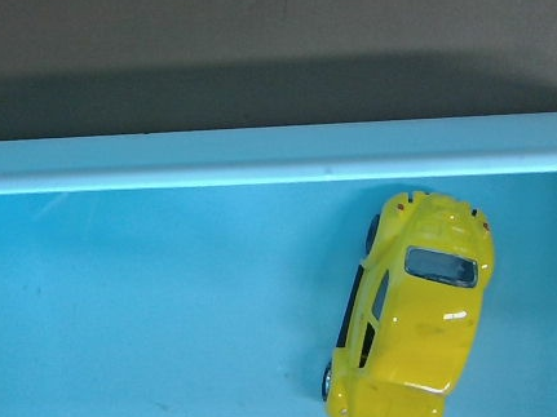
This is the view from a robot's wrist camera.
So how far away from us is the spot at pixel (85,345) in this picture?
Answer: about 0.275 m
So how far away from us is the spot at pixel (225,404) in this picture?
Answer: about 0.286 m
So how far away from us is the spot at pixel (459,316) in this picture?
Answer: about 0.212 m
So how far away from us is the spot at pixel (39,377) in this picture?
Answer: about 0.280 m
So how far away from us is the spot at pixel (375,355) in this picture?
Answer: about 0.220 m
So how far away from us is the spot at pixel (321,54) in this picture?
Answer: about 0.236 m
